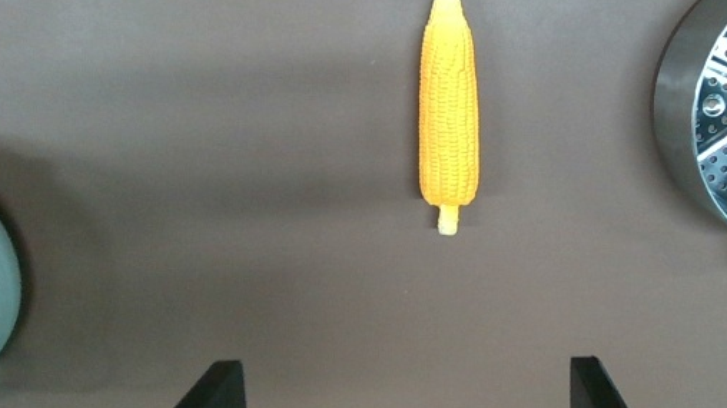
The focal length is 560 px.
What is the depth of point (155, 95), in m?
0.472
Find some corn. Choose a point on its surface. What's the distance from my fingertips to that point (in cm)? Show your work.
Where the fingertips would meet: at (409, 367), depth ≈ 16.4 cm
Corn: at (450, 148), depth ≈ 43.7 cm
Forward = object depth - fingertip depth = 43.7 - 16.4 = 27.3 cm
Right of the fingertips ≈ 1.4 cm
Down from the fingertips ≈ -7.3 cm
Distance = √(forward² + right² + down²) = √(27.3² + 1.4² + (-7.3)²) = 28.3 cm
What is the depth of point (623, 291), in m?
0.528
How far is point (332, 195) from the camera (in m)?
0.499
